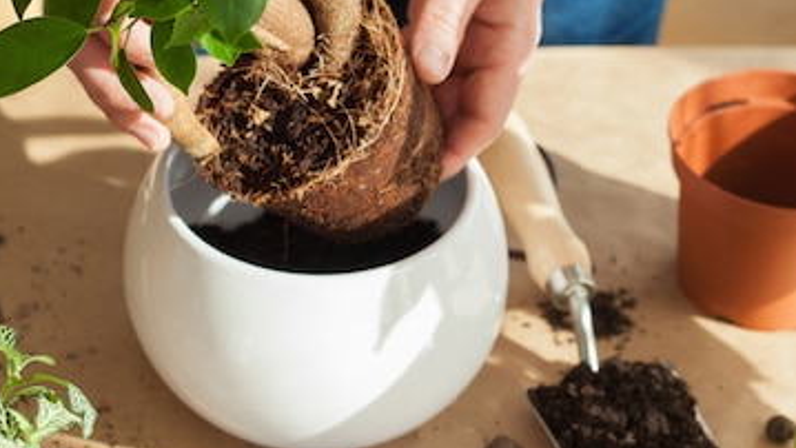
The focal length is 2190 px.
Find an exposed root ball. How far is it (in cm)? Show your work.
Pixel: (329, 136)
Opposite edges: (207, 127), (442, 138)
Size in the image = sqrt((442 - 207)**2 + (138 - 127)**2) = 235 px
True size ~ 11.3 cm
Depth = focal length * true size / size in the image = 2190 * 11.3 / 235 = 105.3 cm
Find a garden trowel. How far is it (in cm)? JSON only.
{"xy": [619, 402], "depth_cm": 112.6}
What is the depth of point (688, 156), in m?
1.217
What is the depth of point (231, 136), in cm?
106.0
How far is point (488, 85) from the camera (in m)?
1.154
